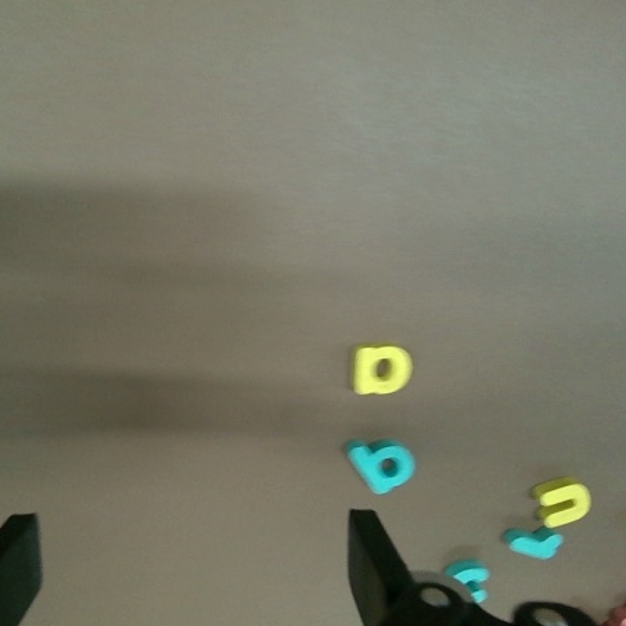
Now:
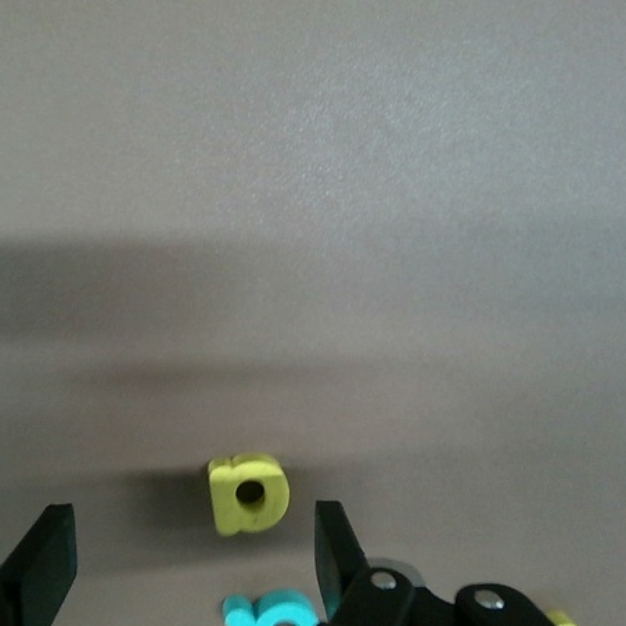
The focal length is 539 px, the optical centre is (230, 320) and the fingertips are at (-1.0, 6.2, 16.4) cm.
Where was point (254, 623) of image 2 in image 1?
[369, 456]
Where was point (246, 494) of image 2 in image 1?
[378, 368]
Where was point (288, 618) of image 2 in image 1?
[393, 456]
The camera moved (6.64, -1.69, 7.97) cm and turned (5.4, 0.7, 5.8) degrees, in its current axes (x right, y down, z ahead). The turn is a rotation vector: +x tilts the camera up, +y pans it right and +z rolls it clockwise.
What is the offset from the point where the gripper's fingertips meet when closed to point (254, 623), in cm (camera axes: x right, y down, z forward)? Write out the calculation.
Match in image 1: (369, 456)
Lens distortion: small
Corrected for the turn = (369, 456) rotated by (-5.4, -0.7, -5.8) degrees = (382, 496)
Parallax in x = 382 - 254 = 128 px
Pixels from centre = 382 - 230 = 152 px
Depth = (focal length · move right - pixels from centre · move ahead) / parallax = (539 · 6.64 - 152 · 7.97) / 128 = (3578.96 - 1211.44) / 128 = 2367.52 / 128 = 18.5 cm
Right of the camera = (x - centre x) · depth / focal length = (254 - 230) · 18.5 / 539 = 0.8 cm
Down from the camera = (y - centre y) · depth / focal length = (623 - 320) · 18.5 / 539 = 10.4 cm
From the fingertips = (right, down, depth) - fingertips = (0.8, 10.4, 18.5) - (-1.0, 6.2, 16.4) = (1.8, 4.2, 2.1) cm
Between the fingers? no
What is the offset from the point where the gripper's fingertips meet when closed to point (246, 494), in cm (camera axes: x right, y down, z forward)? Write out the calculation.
Match in image 1: (378, 368)
Lens distortion: small
Corrected for the turn = (378, 368) rotated by (-5.4, -0.7, -5.8) degrees = (379, 404)
Parallax in x = 379 - 246 = 133 px
Pixels from centre = 379 - 230 = 149 px
Depth = (focal length · move right - pixels from centre · move ahead) / parallax = (539 · 6.64 - 149 · 7.97) / 133 = (3578.96 - 1187.53) / 133 = 2391.43 / 133 = 18.0 cm
Right of the camera = (x - centre x) · depth / focal length = (246 - 230) · 18.0 / 539 = 0.5 cm
Down from the camera = (y - centre y) · depth / focal length = (494 - 320) · 18.0 / 539 = 5.8 cm
From the fingertips = (right, down, depth) - fingertips = (0.5, 5.8, 18.0) - (-1.0, 6.2, 16.4) = (1.5, -0.4, 1.6) cm
Between the fingers? no
